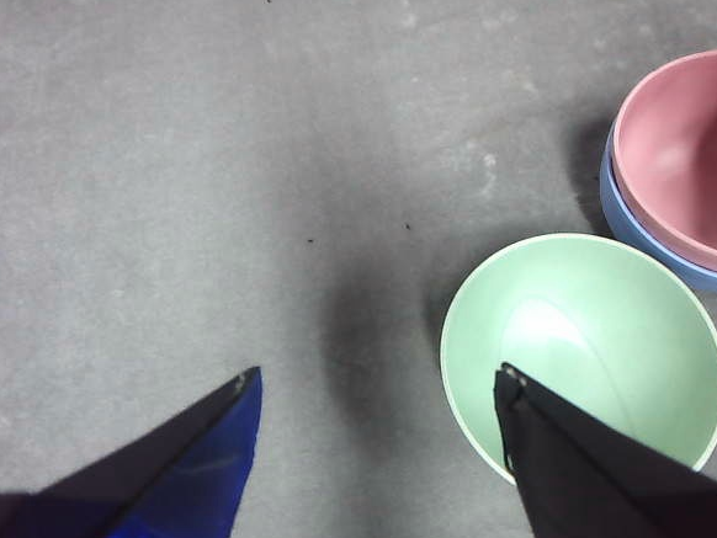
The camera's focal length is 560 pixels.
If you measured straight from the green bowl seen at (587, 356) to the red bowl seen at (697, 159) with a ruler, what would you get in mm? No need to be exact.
About 172 millimeters apart.

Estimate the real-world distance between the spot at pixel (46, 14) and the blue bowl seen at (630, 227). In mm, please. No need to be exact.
approx 552 millimeters

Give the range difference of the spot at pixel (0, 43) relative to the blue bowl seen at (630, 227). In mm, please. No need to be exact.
199 millimeters more distance.

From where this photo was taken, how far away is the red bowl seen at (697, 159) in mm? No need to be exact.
That's 398 millimeters.

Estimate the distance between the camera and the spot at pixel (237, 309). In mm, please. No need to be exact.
I'd estimate 411 millimeters.

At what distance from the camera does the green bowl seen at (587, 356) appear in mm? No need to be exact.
It's about 358 millimeters away.

